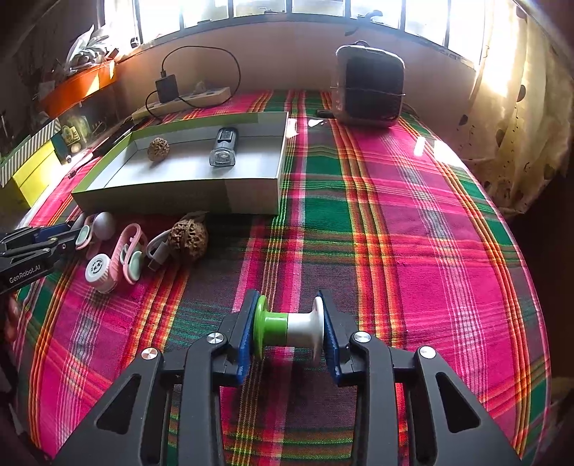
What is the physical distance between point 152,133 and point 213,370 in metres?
0.322

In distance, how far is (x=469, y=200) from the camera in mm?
193

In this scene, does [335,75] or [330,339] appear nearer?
[330,339]

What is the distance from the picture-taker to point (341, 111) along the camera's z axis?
28.0cm

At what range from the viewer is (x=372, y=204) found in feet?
0.594

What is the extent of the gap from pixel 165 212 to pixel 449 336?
24.3cm

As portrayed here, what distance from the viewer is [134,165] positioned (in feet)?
0.786

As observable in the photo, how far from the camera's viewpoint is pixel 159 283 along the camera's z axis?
0.135 metres

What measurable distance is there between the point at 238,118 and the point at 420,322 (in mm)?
281

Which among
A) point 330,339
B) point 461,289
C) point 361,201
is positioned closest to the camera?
point 330,339

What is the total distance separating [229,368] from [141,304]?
0.322 ft

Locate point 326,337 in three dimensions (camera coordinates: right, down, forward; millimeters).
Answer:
(17, 41, 85)

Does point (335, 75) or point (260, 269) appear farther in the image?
point (335, 75)

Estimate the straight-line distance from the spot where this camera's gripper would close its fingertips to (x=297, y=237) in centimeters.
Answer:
4.9

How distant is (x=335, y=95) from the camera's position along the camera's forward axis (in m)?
0.273

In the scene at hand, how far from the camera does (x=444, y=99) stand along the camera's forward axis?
40.1 cm

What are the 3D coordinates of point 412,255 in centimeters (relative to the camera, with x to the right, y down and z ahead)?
(9.5, 1.1, 14.7)

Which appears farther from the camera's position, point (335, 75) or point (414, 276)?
point (335, 75)

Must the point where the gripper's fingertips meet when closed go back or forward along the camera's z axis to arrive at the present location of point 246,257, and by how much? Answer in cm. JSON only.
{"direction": "forward", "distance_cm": 1.9}

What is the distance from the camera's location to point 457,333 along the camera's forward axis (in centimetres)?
10.5

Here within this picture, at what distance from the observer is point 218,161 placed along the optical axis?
0.212 metres

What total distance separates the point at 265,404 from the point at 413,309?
0.105 meters

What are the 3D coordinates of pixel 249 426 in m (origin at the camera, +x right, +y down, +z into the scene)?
(-0.018, 0.095, 0.082)

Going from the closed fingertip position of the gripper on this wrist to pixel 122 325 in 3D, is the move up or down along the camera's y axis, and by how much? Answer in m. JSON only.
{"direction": "down", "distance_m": 0.022}

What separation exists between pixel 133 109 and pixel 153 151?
0.499 metres

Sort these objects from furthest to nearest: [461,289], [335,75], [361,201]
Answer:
[335,75], [361,201], [461,289]

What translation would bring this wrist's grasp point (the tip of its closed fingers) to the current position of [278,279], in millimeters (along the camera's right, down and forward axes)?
(-6, -12, 9)
